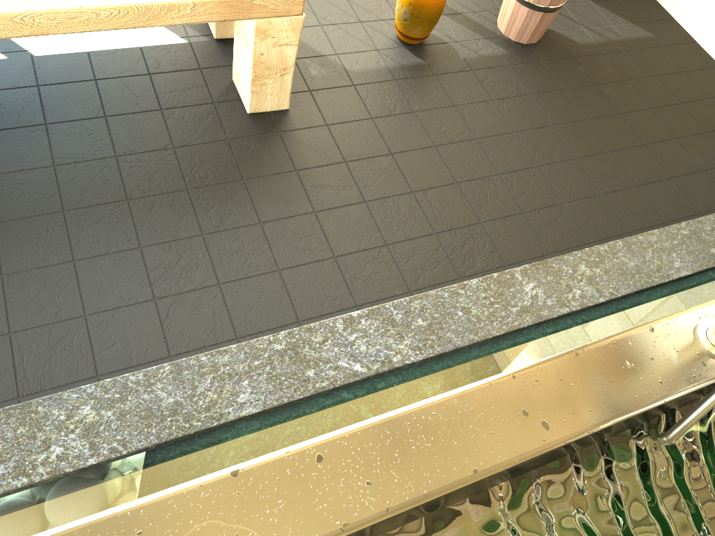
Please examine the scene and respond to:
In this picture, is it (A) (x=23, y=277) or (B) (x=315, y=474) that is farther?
(A) (x=23, y=277)

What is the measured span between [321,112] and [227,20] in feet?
1.48

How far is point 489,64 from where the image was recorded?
2.24 m

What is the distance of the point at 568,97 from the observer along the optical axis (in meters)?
2.23

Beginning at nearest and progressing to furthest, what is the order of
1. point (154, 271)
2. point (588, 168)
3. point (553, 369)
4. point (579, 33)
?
point (553, 369), point (154, 271), point (588, 168), point (579, 33)

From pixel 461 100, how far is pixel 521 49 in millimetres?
435

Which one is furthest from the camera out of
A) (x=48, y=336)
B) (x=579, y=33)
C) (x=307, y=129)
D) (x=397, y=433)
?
(x=579, y=33)

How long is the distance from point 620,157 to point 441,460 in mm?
1775

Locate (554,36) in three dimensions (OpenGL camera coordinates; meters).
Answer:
(0.77, 0.87, -2.43)

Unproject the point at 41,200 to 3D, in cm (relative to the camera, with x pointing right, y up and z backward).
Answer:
(-80, 15, -156)

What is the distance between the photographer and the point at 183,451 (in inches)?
50.4

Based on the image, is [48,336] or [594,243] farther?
[594,243]

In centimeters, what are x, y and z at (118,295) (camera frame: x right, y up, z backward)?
(-56, -9, -146)

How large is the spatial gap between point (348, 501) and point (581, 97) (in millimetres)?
2028

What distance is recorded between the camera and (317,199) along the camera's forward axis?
1738 mm

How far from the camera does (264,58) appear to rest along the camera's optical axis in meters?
1.71

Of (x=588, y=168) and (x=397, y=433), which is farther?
(x=588, y=168)

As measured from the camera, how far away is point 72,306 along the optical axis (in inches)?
55.9

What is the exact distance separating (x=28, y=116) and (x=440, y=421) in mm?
1557

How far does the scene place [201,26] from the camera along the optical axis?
2.05m

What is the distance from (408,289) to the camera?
1628 mm

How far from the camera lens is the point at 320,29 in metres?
2.16

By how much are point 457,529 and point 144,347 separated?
0.93 m
